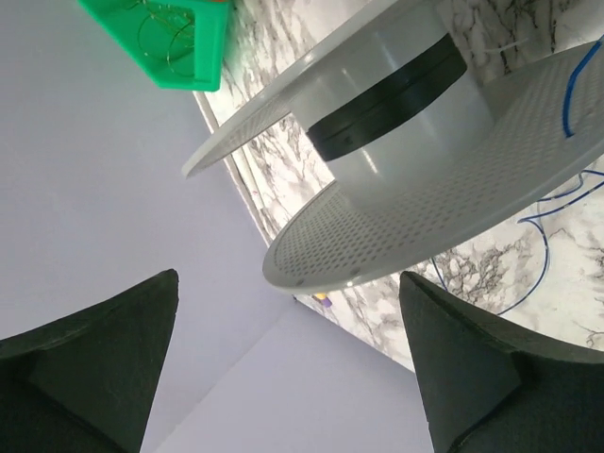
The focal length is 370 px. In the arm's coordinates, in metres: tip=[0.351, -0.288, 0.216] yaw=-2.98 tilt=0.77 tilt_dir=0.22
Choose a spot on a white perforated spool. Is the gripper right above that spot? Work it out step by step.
White perforated spool: at (334, 245)
Where the gripper would land: (312, 256)
Offset right in the picture ≈ 0.002 m
Offset up in the picture ≈ 0.000 m
Picture right, in the arm's axes = (cos(yaw), sin(yaw)) = (cos(-2.98), sin(-2.98)) = (-0.987, -0.161)
Picture up, in the arm's axes = (-sin(yaw), cos(yaw)) = (0.161, -0.987)
Move = offset right * picture right + offset up * picture up = 0.002 * (-0.987, -0.161) + 0.000 * (0.161, -0.987) = (-0.002, 0.000) m
Goal = tip + move = (0.351, -0.288) + (-0.002, 0.000) = (0.349, -0.288) m
Distance to move = sqrt((-0.002)^2 + 0.000^2) = 0.002 m
Lined up (within 0.02 m)? 0.002 < 0.02, so yes
